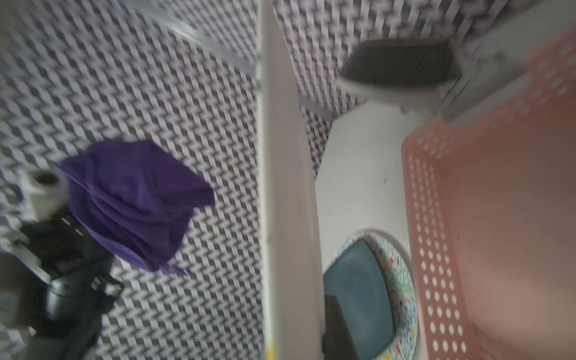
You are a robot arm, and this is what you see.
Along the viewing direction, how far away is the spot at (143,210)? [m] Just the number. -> 0.258
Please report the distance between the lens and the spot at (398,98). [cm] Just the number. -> 28.0
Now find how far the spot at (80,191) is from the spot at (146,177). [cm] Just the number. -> 6.8
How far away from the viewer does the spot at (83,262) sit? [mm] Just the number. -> 252
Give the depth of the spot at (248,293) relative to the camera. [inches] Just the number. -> 28.2
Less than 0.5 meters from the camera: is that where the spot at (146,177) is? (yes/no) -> yes
